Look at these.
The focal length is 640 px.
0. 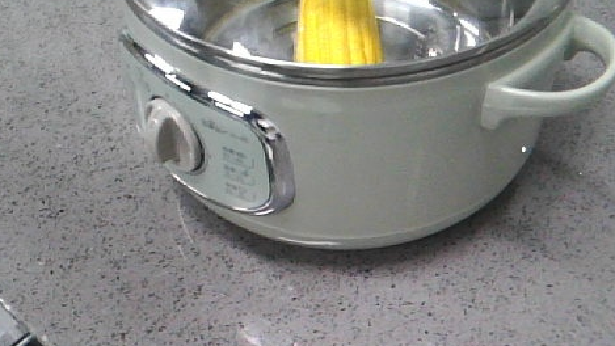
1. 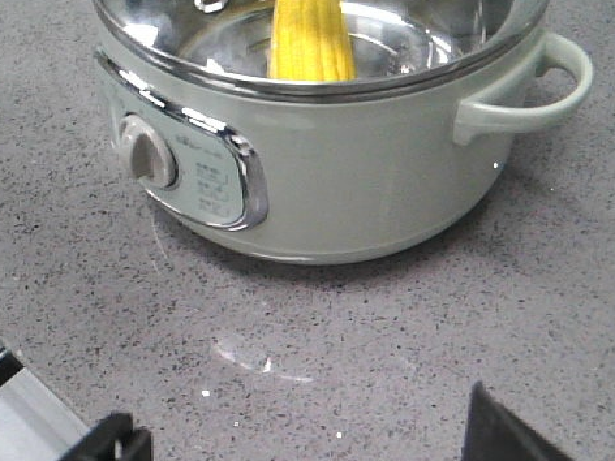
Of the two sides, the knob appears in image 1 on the left.
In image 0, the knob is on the left.
